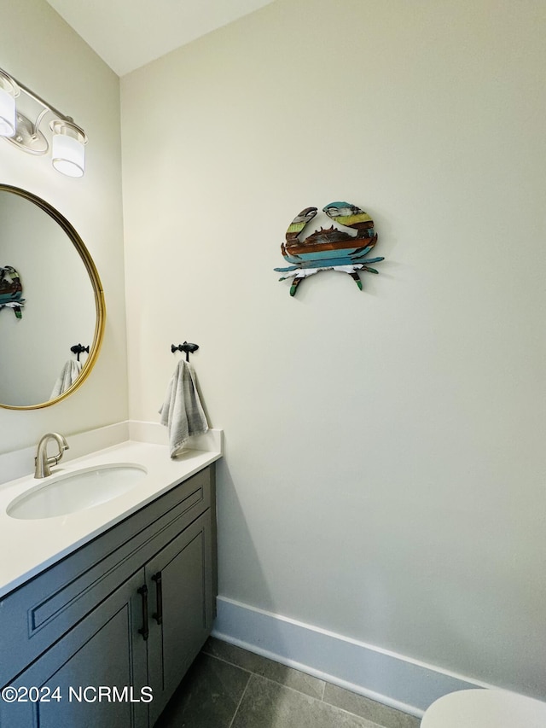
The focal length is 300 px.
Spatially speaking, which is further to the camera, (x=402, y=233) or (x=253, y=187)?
(x=253, y=187)

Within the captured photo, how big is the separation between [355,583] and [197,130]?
6.65ft

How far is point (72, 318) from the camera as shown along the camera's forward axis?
1309 millimetres

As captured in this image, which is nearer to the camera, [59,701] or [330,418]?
[59,701]

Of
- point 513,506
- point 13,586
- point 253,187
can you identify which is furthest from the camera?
point 253,187

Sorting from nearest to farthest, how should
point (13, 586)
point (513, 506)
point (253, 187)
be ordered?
point (13, 586), point (513, 506), point (253, 187)

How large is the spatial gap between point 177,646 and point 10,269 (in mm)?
1505

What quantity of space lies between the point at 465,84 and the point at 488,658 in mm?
1912

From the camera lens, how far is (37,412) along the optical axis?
1178 mm

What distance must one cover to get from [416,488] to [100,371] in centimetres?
145

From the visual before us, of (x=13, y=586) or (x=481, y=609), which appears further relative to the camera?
(x=481, y=609)

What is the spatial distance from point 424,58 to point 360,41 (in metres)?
0.25

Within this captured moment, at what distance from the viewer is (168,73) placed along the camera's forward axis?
140 centimetres

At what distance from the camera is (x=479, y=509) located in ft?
3.33

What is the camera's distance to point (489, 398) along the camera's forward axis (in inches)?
38.8

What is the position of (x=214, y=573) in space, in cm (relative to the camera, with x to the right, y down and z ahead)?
(-27, 96, 138)

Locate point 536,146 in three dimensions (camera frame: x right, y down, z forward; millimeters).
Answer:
(796, -658, 908)

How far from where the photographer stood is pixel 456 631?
105 cm

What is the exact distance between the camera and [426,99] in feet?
3.33

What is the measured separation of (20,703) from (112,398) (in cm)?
105

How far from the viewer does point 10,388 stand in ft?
3.58

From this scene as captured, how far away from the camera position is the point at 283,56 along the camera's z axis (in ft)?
3.93

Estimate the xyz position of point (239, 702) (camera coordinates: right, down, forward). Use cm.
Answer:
(-13, 127, 113)
